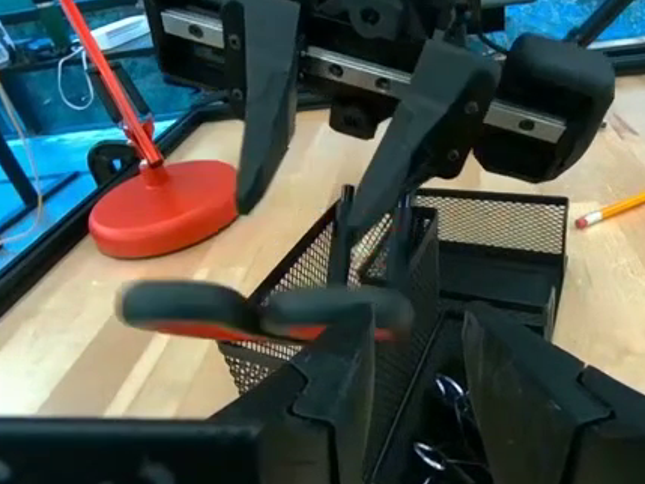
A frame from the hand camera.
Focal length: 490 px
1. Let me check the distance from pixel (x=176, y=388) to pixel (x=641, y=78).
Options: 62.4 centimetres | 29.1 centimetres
62.4 centimetres
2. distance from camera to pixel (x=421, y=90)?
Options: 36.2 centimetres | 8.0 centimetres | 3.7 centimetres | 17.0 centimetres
17.0 centimetres
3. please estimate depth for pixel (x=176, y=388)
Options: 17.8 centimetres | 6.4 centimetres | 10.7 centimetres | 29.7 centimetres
29.7 centimetres
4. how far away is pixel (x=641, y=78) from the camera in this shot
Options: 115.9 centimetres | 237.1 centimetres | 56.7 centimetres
56.7 centimetres
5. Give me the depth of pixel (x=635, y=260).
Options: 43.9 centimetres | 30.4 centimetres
30.4 centimetres
